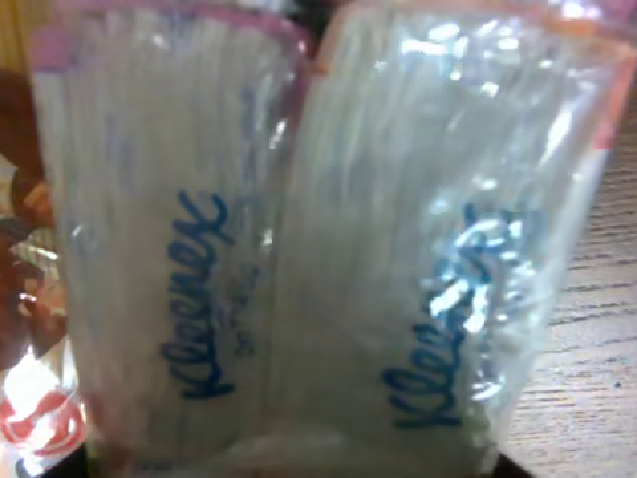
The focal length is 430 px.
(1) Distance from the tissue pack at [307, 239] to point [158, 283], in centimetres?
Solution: 2.5
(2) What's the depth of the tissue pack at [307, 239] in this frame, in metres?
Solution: 0.071
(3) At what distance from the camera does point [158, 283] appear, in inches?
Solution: 2.7
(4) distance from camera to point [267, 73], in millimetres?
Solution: 67
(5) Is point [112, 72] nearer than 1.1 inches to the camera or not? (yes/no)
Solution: No
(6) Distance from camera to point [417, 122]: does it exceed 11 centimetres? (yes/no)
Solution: No
